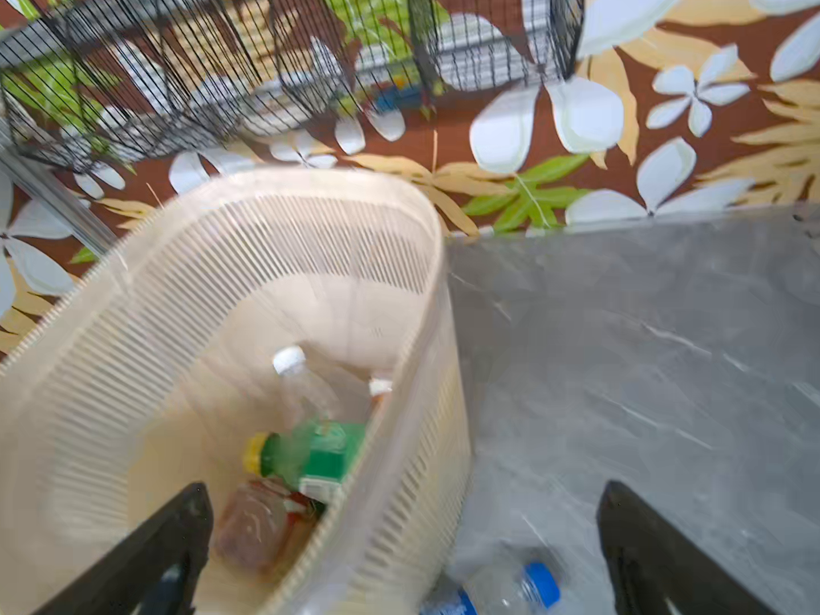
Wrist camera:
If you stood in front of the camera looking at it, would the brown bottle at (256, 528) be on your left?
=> no
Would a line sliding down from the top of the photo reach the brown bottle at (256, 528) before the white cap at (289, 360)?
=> no
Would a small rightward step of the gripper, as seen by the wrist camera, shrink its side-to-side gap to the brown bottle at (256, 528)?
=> no
